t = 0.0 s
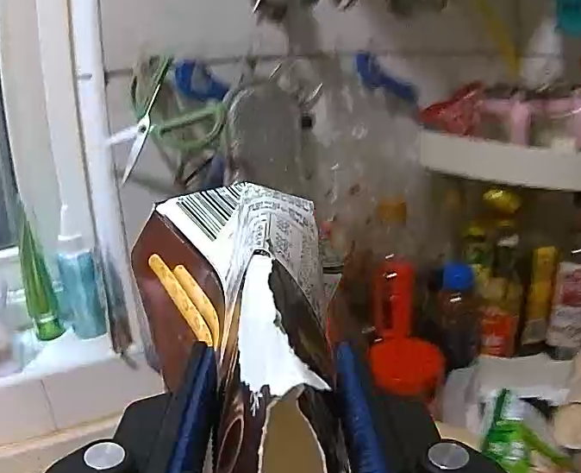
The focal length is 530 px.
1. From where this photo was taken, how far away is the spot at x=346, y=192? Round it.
0.59 m
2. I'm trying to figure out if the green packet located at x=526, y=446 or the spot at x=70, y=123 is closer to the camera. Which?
the green packet located at x=526, y=446
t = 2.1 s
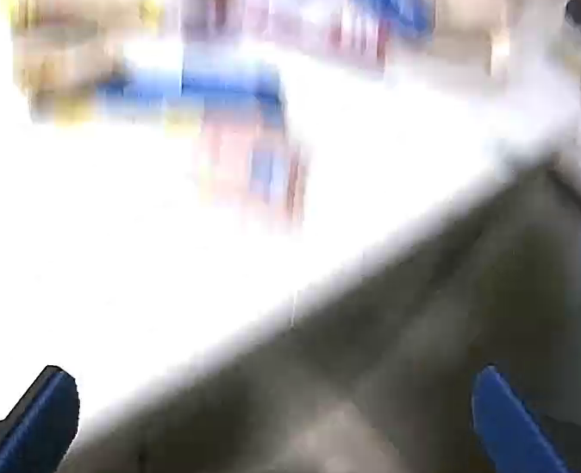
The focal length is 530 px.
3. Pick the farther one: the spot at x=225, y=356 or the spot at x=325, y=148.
the spot at x=325, y=148
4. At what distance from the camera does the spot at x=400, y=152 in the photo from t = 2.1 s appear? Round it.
0.33 m
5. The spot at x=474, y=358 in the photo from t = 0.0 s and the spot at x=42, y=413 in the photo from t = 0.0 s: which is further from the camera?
the spot at x=474, y=358 in the photo from t = 0.0 s
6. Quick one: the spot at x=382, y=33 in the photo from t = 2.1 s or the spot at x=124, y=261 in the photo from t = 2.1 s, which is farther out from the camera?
the spot at x=382, y=33 in the photo from t = 2.1 s
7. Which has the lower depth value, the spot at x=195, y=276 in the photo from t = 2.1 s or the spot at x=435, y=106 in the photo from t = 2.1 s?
the spot at x=195, y=276 in the photo from t = 2.1 s
